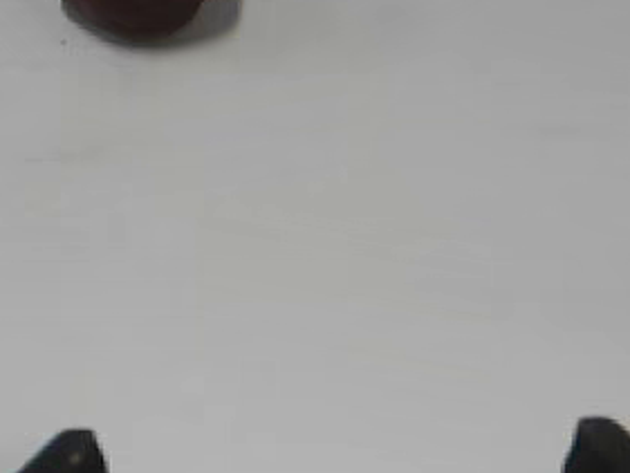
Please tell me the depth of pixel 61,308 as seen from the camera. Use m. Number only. 0.390
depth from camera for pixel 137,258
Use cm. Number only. 40.4
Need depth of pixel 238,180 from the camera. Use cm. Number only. 42.9
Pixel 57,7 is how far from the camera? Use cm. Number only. 50.4
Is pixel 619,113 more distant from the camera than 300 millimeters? yes
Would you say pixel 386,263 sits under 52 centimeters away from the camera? yes
